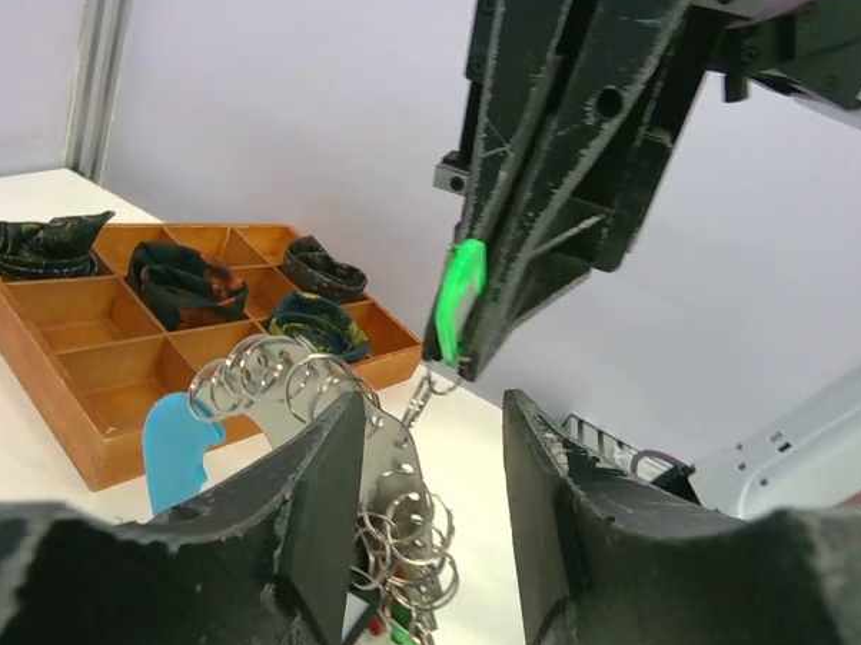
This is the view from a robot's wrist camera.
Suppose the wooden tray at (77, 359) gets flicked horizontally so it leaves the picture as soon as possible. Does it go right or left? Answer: left
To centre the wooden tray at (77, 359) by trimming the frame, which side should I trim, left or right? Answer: right
